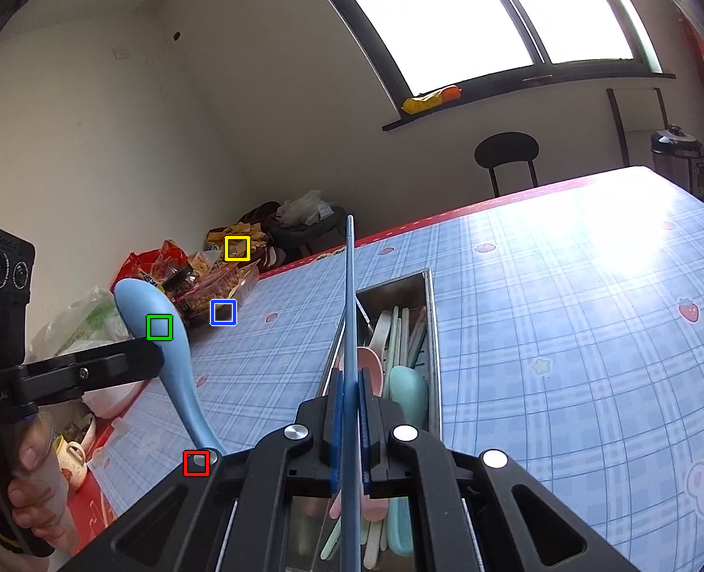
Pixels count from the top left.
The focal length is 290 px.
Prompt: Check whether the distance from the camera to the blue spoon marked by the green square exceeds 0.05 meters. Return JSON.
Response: {"result": true}

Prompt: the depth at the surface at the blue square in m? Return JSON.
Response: {"result_m": 0.581}

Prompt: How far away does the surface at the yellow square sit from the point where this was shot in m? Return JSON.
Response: {"result_m": 1.044}

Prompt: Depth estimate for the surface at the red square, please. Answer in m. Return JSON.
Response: {"result_m": 0.059}

